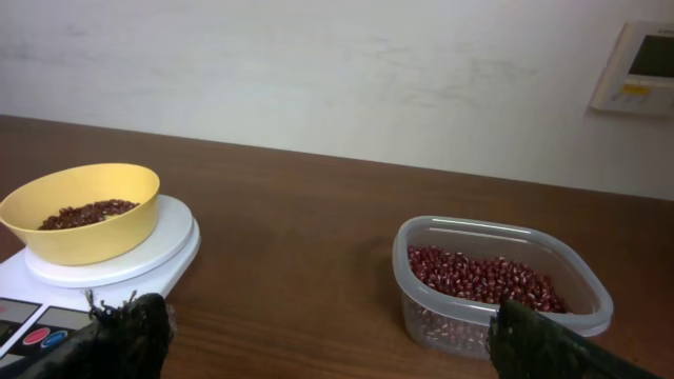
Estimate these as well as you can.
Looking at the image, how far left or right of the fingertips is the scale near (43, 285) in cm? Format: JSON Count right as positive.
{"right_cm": -24.5}

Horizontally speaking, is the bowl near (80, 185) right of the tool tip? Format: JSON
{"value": false}

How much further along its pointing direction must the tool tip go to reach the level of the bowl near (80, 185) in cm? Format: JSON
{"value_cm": 24.0}

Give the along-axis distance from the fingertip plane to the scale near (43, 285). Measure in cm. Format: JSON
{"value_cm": 15.2}

